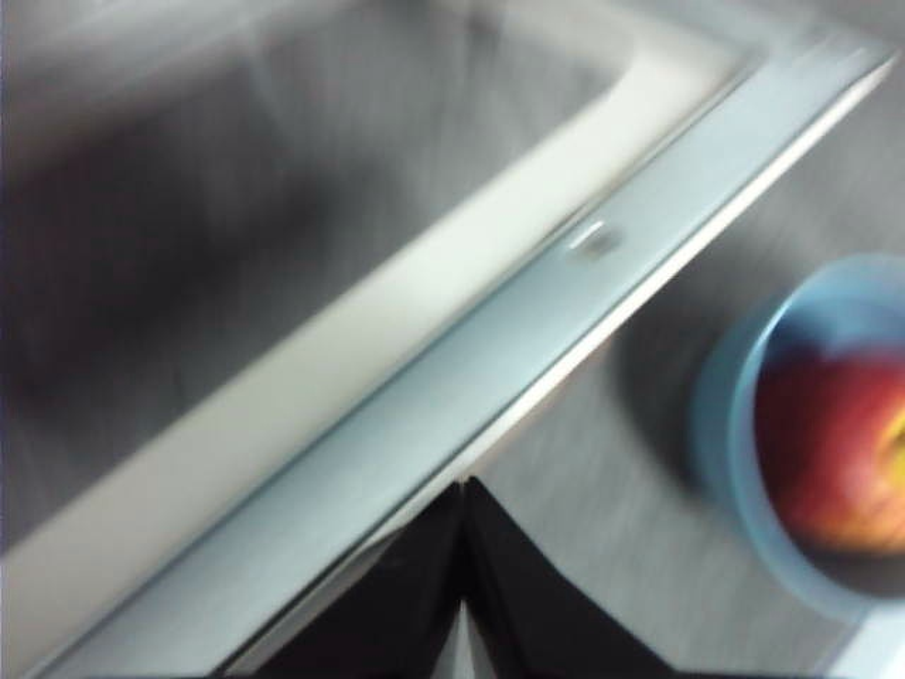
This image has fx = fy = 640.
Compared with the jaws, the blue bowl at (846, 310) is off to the right.
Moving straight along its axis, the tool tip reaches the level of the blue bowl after 13.2 cm.
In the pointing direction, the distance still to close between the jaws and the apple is 9.5 cm.
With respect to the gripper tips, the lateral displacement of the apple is 12.5 cm right.
